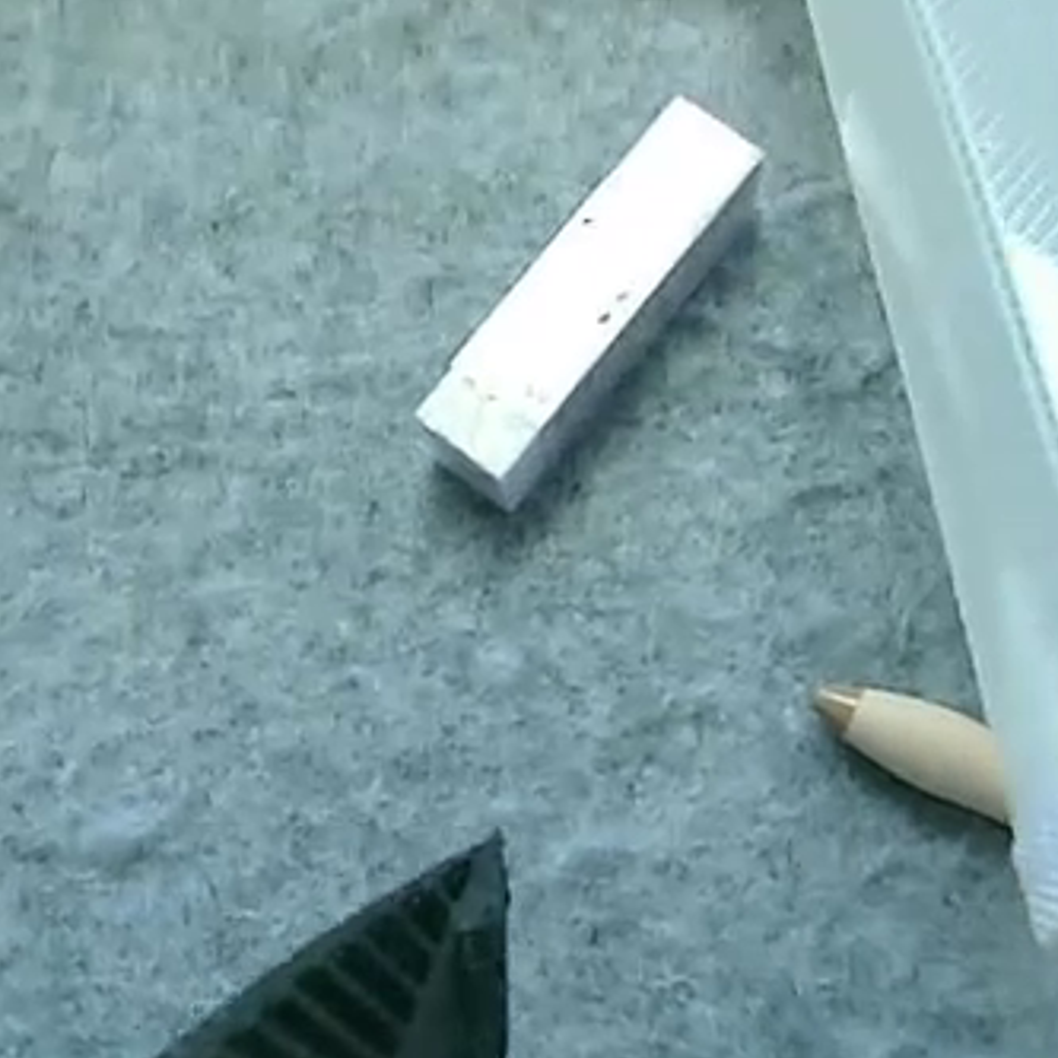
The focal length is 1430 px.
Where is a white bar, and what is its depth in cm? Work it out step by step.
Location: (586, 309)
Edges: (455, 469), (730, 131)
Size in the image = sqrt((730 - 455)**2 + (469 - 131)**2) = 436 px
Actual size ~ 6.0 cm
Depth = focal length * actual size / size in the image = 1430 * 6.0 / 436 = 19.7 cm
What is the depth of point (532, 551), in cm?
20.4
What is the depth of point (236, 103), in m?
0.23
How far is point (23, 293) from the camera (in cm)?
22.0
